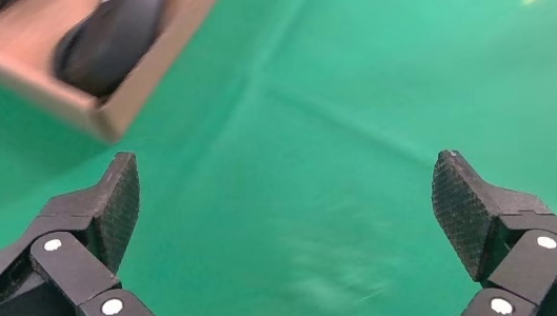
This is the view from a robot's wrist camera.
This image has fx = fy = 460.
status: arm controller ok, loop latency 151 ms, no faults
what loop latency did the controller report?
151 ms
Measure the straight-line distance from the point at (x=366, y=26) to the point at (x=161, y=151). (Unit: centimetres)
18 cm.
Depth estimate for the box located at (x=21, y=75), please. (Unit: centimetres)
27 cm.
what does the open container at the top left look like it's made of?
It looks like brown cardboard.
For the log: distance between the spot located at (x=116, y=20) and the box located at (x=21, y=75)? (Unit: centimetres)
7 cm.
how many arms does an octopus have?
Eight arms
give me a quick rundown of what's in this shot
Two dark gripper fingers are spread open over a creased green surface, with a blurry open brown box holding a smooth black object at the top left.
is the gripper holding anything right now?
No, there's nothing between the fingers.
